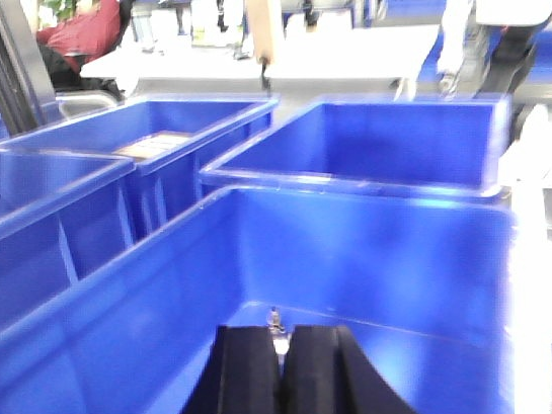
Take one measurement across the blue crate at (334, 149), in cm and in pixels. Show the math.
Real size ~ 36.5 cm
Edges: (233, 149), (504, 149)
Size in pixels = 504 - 233 = 271 px
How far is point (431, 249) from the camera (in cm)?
51.4
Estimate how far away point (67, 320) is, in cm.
37.9
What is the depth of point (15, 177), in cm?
77.9
